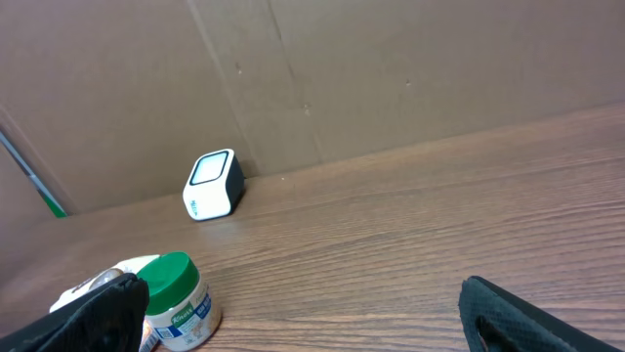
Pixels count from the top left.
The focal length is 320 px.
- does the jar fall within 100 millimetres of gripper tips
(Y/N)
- N.
